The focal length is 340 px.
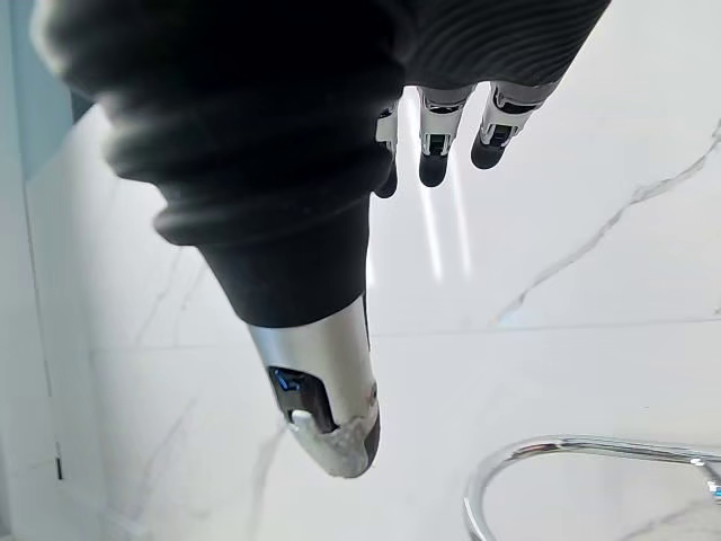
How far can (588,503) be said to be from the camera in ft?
1.436

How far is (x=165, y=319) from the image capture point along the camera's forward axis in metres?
0.978

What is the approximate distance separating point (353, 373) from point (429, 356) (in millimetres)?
504

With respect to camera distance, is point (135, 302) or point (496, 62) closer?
point (496, 62)

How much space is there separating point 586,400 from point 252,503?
2.434 feet

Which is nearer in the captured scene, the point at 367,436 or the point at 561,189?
the point at 367,436

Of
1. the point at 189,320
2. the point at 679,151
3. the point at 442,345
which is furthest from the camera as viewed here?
the point at 189,320

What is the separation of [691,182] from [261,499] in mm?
943

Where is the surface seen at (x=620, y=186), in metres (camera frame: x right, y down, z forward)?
(0.328, -0.119, 0.416)

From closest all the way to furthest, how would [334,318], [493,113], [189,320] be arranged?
[334,318]
[493,113]
[189,320]

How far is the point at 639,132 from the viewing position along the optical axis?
40.5cm

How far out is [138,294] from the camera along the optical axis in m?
1.067

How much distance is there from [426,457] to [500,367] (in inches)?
7.79

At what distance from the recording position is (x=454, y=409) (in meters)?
0.532

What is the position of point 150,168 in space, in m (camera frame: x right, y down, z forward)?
(-0.031, -0.018, 0.053)

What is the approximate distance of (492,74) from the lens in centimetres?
9.0

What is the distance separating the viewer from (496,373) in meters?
0.498

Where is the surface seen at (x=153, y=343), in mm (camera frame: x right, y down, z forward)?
(-596, 178, 1021)

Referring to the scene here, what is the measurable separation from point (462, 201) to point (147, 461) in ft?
3.929

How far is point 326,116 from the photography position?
1.95 inches

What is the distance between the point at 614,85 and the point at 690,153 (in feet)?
0.395

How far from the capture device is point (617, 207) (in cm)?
41.8

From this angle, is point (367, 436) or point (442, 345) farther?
point (442, 345)
